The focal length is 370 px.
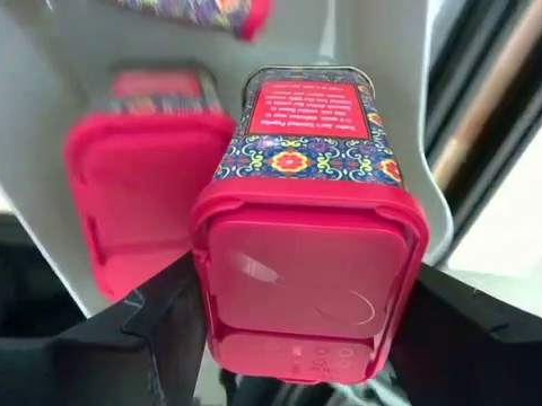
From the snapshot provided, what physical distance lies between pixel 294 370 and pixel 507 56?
19.8cm

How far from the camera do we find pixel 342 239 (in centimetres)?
7.2

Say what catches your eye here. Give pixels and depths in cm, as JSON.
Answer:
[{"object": "red-topped spice jar", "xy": [304, 227], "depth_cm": 7.1}]

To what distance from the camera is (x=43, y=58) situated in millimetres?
150

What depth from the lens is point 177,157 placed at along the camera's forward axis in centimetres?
10.9

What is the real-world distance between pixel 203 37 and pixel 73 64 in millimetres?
57

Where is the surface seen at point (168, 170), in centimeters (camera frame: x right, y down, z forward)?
(-3.1, -1.0, 11.1)

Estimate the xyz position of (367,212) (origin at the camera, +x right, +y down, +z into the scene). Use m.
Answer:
(0.019, 0.002, 0.072)

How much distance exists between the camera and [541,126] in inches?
8.53

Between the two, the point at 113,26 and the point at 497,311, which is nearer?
the point at 497,311

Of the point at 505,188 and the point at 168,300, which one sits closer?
the point at 168,300

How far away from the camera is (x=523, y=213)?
267 mm

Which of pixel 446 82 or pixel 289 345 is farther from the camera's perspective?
pixel 446 82

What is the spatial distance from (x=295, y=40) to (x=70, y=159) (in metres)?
0.105

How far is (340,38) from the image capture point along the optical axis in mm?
161

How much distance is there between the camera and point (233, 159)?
81 mm

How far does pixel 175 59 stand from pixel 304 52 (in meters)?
0.056

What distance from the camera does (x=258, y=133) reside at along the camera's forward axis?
9.1 centimetres
